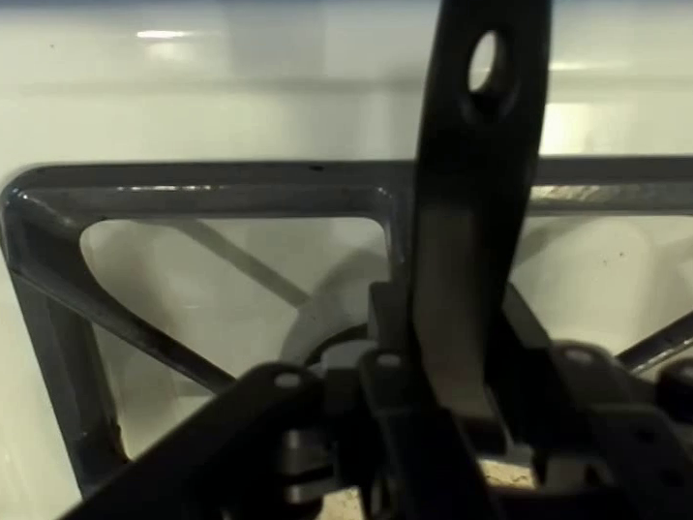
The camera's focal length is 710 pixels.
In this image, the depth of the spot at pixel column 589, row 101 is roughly 20.2 centimeters.
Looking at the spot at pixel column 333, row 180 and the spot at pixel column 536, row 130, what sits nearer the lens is the spot at pixel column 536, row 130.
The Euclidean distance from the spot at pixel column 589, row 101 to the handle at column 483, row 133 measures 9.3 centimeters.
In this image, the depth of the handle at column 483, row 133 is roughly 12.3 centimeters.
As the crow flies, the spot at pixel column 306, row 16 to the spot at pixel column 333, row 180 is 4.9 centimeters.
